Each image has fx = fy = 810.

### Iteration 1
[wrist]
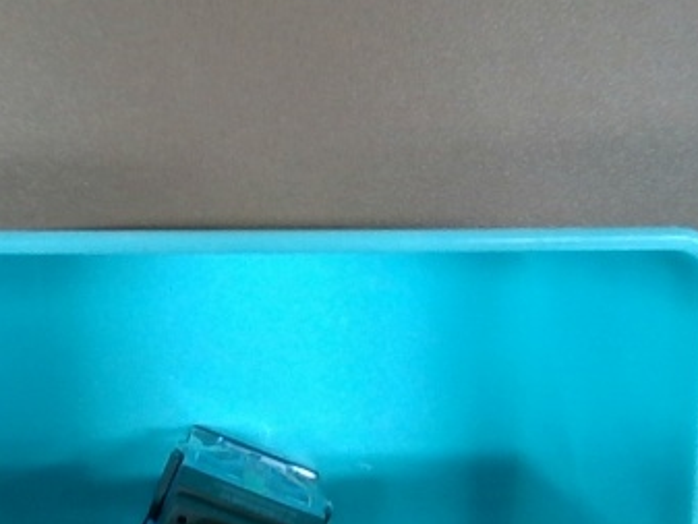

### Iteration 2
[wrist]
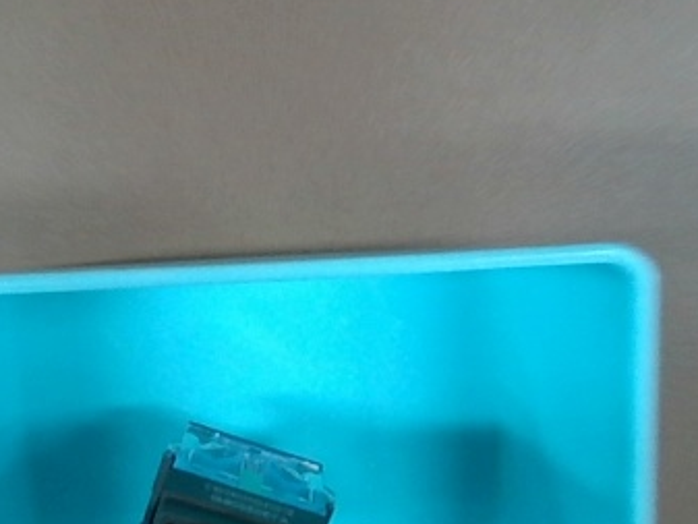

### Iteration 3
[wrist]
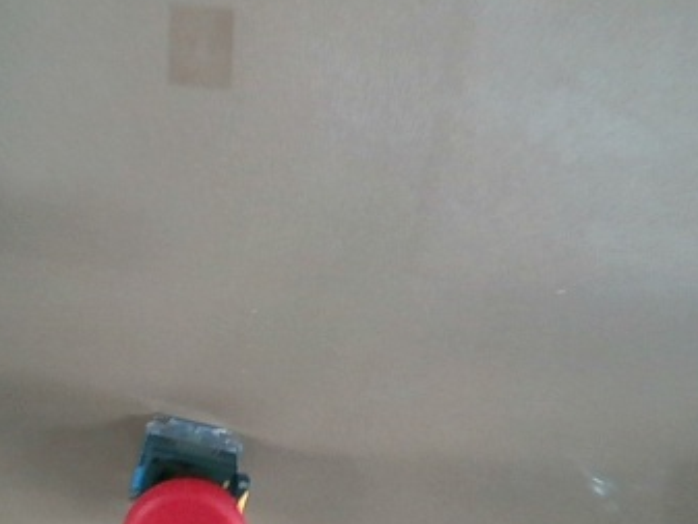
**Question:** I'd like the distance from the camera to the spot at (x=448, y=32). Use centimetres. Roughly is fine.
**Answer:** 31 centimetres

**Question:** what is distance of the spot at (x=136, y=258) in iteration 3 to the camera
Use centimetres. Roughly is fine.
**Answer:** 30 centimetres

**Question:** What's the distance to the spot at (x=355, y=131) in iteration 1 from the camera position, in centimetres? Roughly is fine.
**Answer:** 18 centimetres

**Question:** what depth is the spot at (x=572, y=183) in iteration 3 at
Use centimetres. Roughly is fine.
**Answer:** 33 centimetres

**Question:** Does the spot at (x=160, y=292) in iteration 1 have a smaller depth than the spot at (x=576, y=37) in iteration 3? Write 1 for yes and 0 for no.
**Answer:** 1

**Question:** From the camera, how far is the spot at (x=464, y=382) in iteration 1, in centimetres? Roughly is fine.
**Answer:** 19 centimetres

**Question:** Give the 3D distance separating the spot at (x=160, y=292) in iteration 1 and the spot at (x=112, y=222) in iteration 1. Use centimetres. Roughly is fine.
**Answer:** 2 centimetres

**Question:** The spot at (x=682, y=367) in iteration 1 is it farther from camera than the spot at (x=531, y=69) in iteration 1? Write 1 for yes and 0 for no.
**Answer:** 0

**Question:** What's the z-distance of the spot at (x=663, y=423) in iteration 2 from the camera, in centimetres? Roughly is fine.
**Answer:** 22 centimetres

